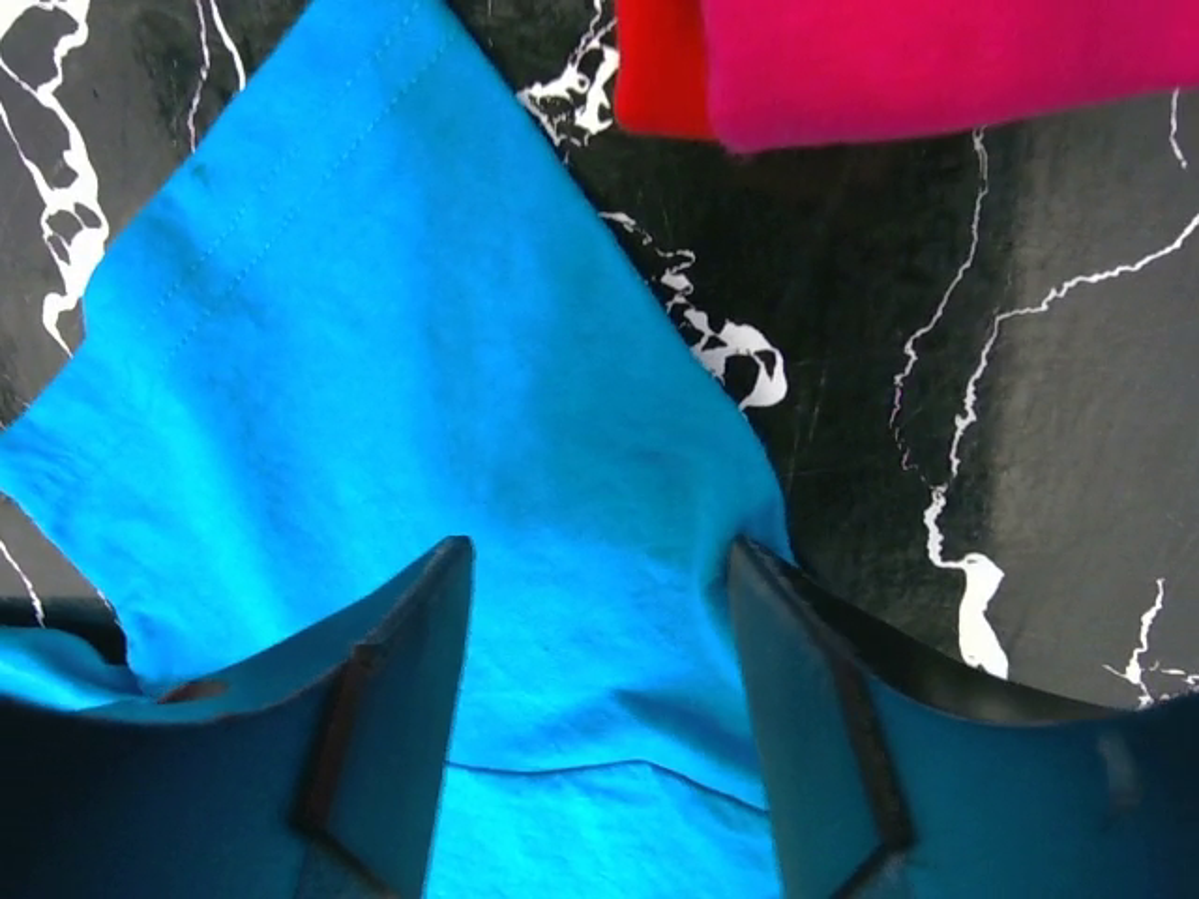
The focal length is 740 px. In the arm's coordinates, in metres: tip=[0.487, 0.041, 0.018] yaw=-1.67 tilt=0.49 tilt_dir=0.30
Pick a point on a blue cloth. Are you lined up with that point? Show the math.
Blue cloth: at (377, 341)
Where the gripper would land: (604, 538)
Gap right in the image ~ -0.045 m
Gap up in the image ~ 0.042 m
Image right, in the arm's axes = (cos(yaw), sin(yaw)) = (cos(-1.67), sin(-1.67)) = (-0.099, -0.995)
Image up, in the arm's axes = (-sin(yaw), cos(yaw)) = (0.995, -0.099)
Move = gap right * image right + gap up * image up = -0.045 * (-0.099, -0.995) + 0.042 * (0.995, -0.099) = (0.046, 0.041) m
Target = tip + move = (0.487, 0.041) + (0.046, 0.041) = (0.533, 0.082) m
Distance to move = sqrt(0.046**2 + 0.041**2) = 0.062 m
Lined up (within 0.02 m)? 0.062 >= 0.02, so no
